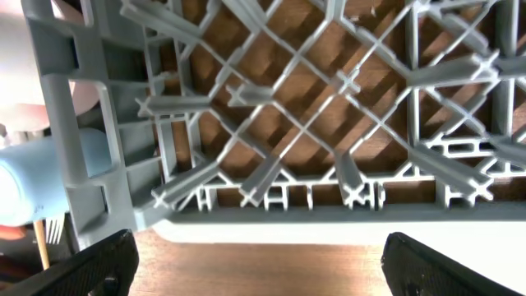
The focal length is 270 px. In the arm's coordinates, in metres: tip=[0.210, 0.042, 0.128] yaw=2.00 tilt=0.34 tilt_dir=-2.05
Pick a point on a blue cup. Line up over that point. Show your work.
Blue cup: at (41, 181)
Where the gripper would land: (295, 164)
Offset right in the picture ≈ -0.178 m
Offset up in the picture ≈ -0.007 m
Picture right, in the arm's axes = (cos(yaw), sin(yaw)) = (cos(2.00), sin(2.00)) = (-0.416, 0.909)
Picture up, in the arm's axes = (-sin(yaw), cos(yaw)) = (-0.909, -0.416)
Move = offset right × picture right + offset up × picture up = -0.178 × (-0.416, 0.909) + (-0.007) × (-0.909, -0.416) = (0.080, -0.159) m
Target = tip + move = (0.210, 0.042) + (0.080, -0.159) = (0.290, -0.117) m
Distance to move = √(0.080² + (-0.159)²) = 0.178 m
Lined up already (within 0.02 m)? 0.178 ≥ 0.02, so no
